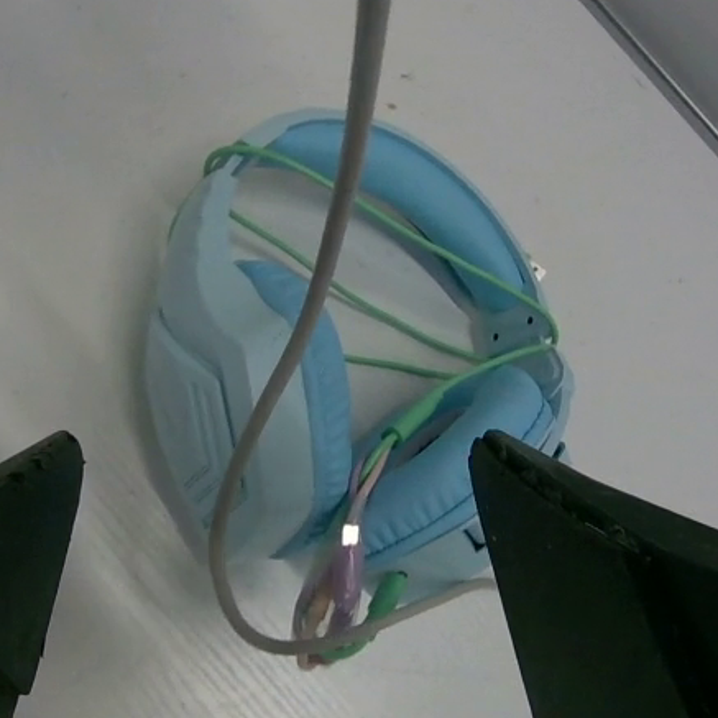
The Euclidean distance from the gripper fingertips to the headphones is 85 mm.
